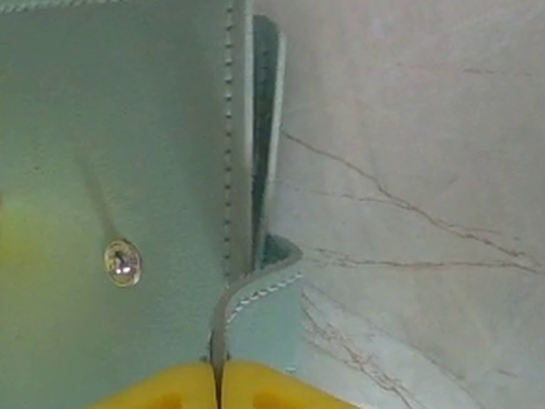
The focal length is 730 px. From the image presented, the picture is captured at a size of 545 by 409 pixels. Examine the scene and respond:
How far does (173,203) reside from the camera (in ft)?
0.424

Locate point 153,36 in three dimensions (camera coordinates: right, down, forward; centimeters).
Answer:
(-2.1, -3.0, 12.6)

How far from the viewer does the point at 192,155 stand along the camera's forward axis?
0.126 m

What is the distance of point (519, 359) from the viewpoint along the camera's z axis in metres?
0.140

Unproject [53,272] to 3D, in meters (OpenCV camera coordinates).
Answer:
(-0.044, 0.014, 0.145)

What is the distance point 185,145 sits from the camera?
12.6 cm

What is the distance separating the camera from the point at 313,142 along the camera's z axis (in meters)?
0.145

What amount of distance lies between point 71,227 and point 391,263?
6.2 centimetres

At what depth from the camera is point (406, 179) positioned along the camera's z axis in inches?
5.52

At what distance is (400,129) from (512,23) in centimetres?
2.7

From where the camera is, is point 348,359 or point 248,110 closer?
point 248,110

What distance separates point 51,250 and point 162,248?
0.091 ft

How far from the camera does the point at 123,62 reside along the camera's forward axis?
12.9cm

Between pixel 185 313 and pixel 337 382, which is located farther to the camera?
pixel 337 382

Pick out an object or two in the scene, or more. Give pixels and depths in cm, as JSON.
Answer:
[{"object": "shiny snap", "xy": [123, 264], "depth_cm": 13.6}, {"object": "card holder", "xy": [108, 134], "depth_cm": 13.3}]

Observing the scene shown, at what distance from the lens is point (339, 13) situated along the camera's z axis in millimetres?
139

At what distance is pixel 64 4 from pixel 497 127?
8.3 cm
